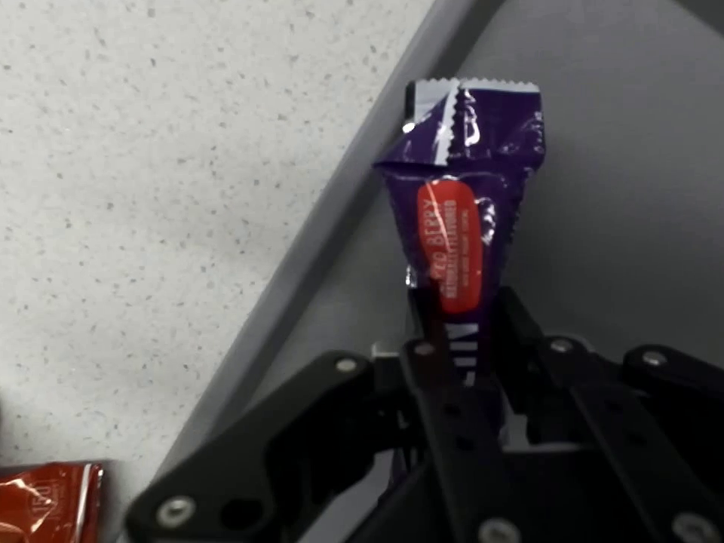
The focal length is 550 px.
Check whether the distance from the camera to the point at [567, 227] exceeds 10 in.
No
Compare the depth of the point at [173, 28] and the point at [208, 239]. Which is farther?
The farther one is the point at [208, 239].
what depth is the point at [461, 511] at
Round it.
Around 3 in.
